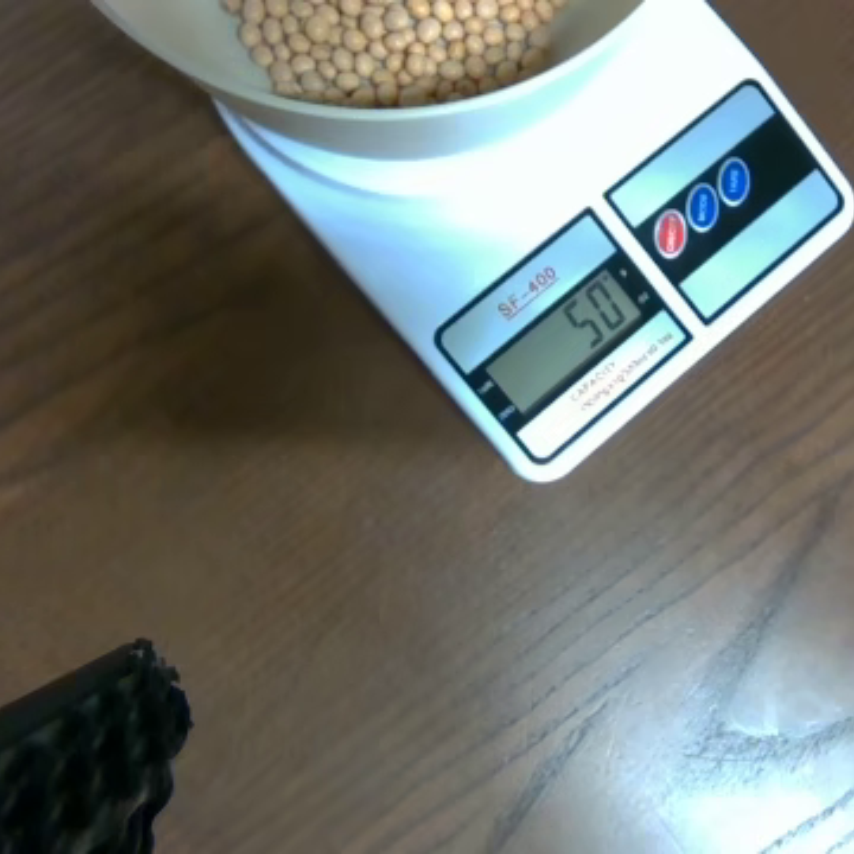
(1) How wide must the gripper open to fit around the display seen at 587,321?
Solution: 1.9 centimeters.
(2) Estimate the camera's range to the scale.
A: 59.7 centimeters
B: 38.8 centimeters
C: 16.3 centimeters
D: 25.1 centimeters
Solution: D: 25.1 centimeters
(3) Quick question, how long is the display seen at 587,321?
A: 5.2 centimeters
B: 7.9 centimeters
Solution: A: 5.2 centimeters
(4) What's the camera depth reading for the display seen at 587,321?
A: 25.3 centimeters
B: 14.9 centimeters
Solution: A: 25.3 centimeters
